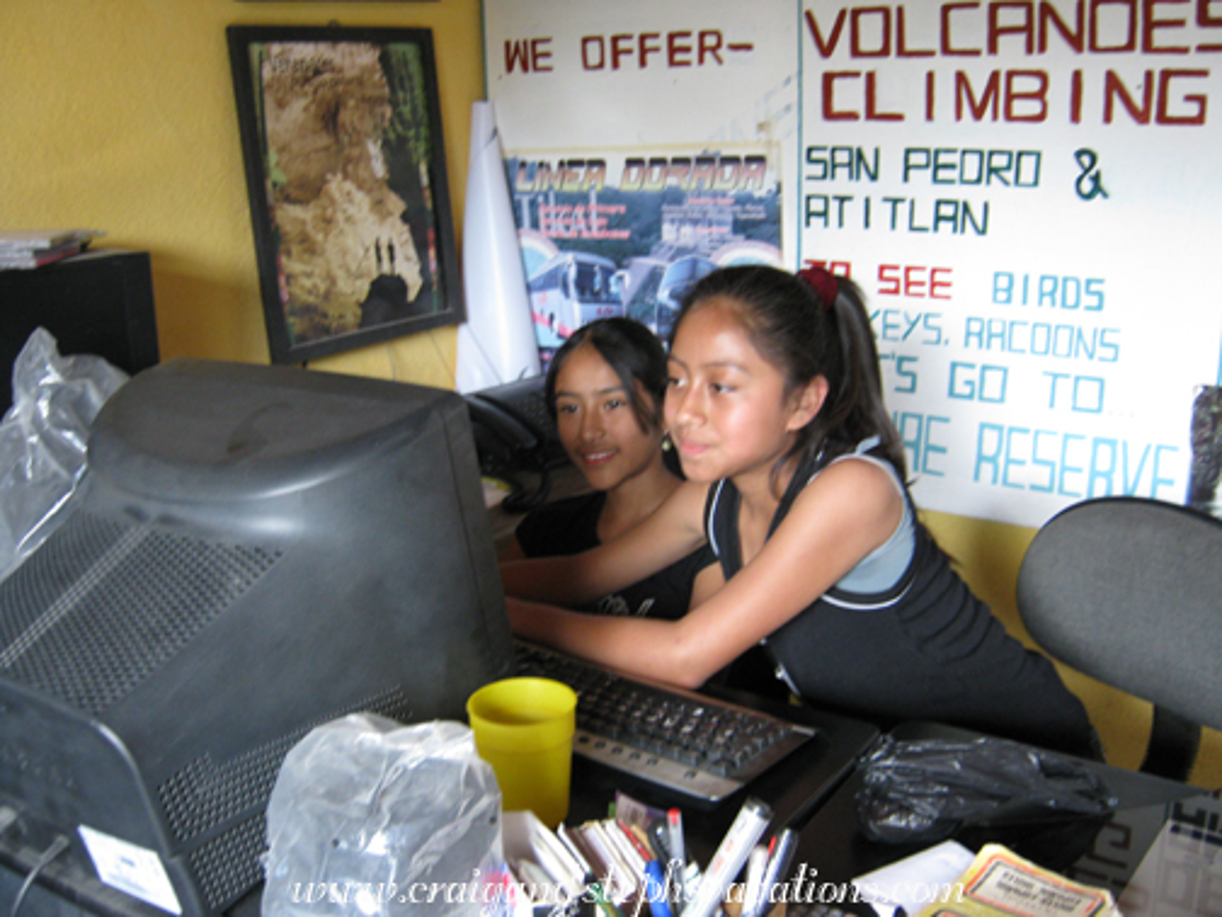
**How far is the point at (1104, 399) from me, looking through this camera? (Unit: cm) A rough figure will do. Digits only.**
225

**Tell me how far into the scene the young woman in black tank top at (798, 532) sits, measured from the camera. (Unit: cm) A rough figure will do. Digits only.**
167

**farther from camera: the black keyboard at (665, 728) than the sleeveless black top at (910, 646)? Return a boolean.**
False

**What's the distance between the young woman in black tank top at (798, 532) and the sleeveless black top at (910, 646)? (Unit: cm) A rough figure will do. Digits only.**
20

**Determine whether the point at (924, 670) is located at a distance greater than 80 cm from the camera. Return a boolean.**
True

